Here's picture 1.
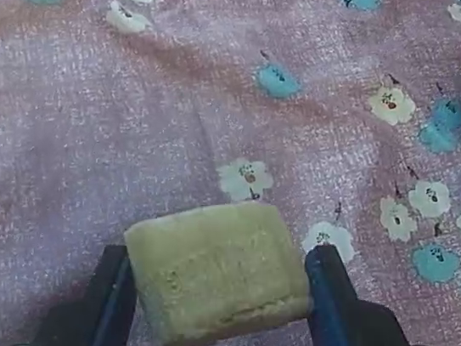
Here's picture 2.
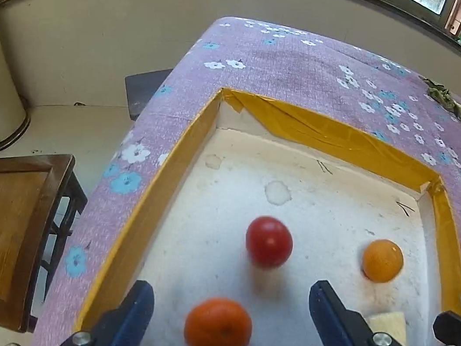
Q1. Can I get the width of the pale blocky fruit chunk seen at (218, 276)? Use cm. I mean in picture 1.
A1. Around 3.5cm

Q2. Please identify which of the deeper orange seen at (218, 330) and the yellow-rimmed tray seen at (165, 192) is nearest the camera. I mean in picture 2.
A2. The deeper orange

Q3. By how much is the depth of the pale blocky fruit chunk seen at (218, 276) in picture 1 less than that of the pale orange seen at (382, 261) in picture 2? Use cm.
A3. 6.0cm

